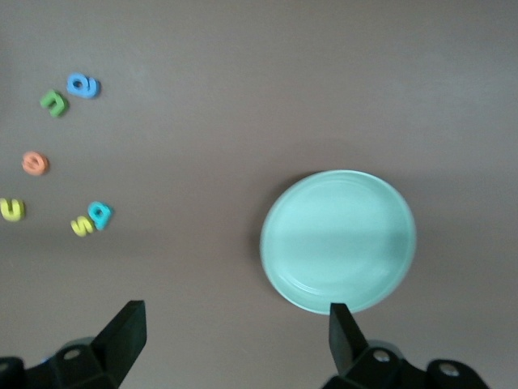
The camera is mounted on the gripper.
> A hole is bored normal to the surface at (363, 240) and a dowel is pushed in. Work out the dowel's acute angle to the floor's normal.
Approx. 2 deg
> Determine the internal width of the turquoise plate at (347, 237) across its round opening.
Approx. 19.0 centimetres
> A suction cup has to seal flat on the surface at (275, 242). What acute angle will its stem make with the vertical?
Approx. 24 deg
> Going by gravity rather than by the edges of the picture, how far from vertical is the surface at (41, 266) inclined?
Approx. 90 deg
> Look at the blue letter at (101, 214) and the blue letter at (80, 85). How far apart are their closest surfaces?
Approx. 12.8 centimetres
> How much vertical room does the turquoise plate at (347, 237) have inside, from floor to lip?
Approx. 2.0 centimetres
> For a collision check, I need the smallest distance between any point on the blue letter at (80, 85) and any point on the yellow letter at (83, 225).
Approx. 15.0 centimetres
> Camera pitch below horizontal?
Approx. 78 deg
